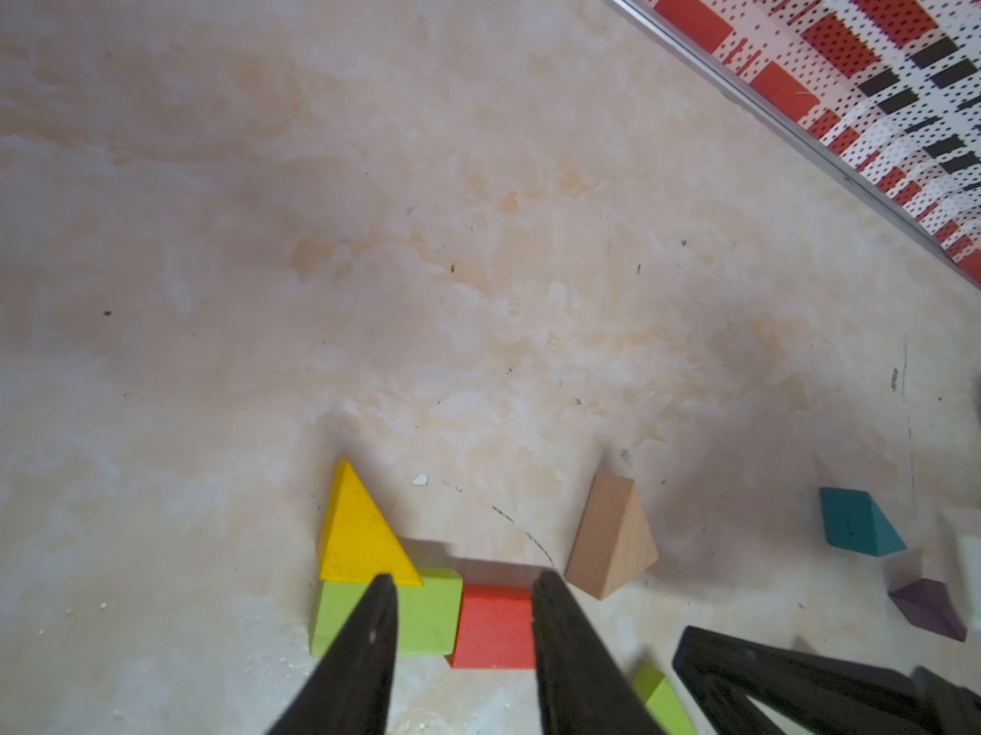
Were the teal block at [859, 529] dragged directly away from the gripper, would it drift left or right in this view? Right.
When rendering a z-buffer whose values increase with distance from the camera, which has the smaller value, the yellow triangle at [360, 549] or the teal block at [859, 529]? The yellow triangle.
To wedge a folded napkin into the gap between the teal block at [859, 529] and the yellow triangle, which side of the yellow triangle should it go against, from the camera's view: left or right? Right.
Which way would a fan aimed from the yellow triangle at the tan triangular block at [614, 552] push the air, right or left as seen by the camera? Right.
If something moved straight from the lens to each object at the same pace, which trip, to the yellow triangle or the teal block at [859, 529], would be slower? The teal block.
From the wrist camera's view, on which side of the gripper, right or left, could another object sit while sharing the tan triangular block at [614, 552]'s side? Right.
